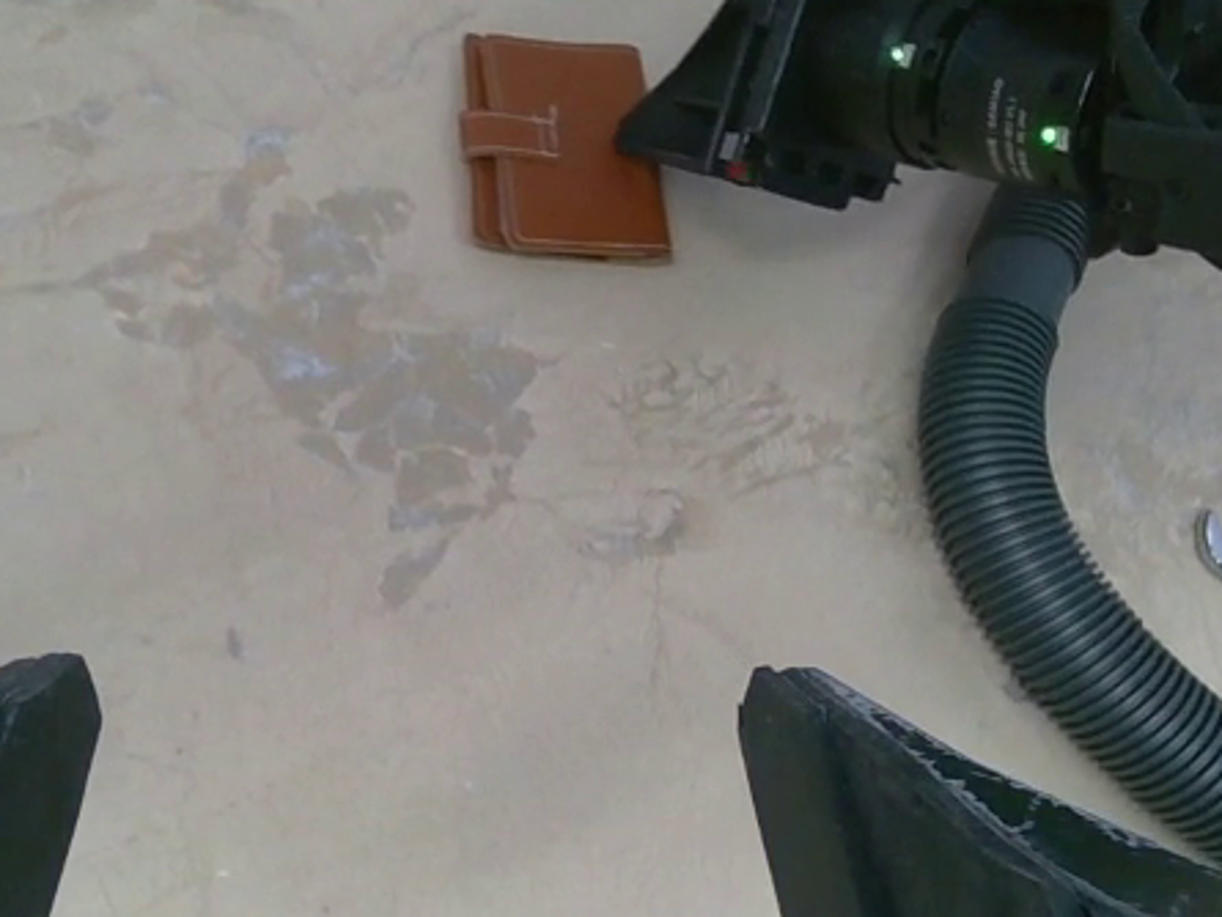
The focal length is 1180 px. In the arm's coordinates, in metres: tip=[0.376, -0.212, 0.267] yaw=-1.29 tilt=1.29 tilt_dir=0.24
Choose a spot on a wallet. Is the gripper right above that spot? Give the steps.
Wallet: pixel (561, 196)
Going straight down, the gripper lands at: (323, 908)
Gap right in the image ≈ 0.080 m
Gap up in the image ≈ 0.273 m
Image right, in the arm's axes = (cos(yaw), sin(yaw)) = (cos(-1.29), sin(-1.29)) = (0.277, -0.961)
Image up, in the arm's axes = (-sin(yaw), cos(yaw)) = (0.961, 0.277)
Move = gap right × image right + gap up × image up = 0.080 × (0.277, -0.961) + 0.273 × (0.961, 0.277) = (0.285, -0.001) m
New position = tip + move = (0.376, -0.212) + (0.285, -0.001) = (0.661, -0.213) m
Length of the move = √(0.285² + (-0.001)²) = 0.285 m
Lined up (within 0.02 m)? 0.285 ≥ 0.02, so no
